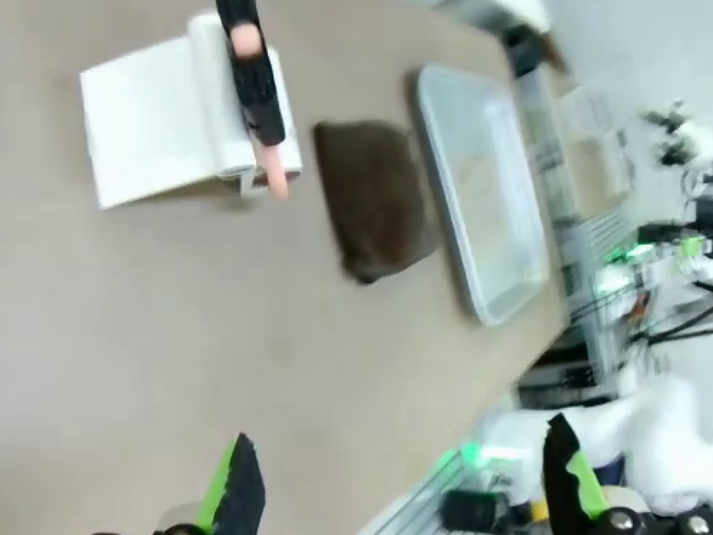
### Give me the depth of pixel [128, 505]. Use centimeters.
29.6 cm

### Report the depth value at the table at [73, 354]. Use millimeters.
292 mm

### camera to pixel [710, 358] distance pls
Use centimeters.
288.3 cm

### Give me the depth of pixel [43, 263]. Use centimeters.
28.6 cm

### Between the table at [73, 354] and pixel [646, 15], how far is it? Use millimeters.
3799 mm

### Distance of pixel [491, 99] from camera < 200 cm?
yes

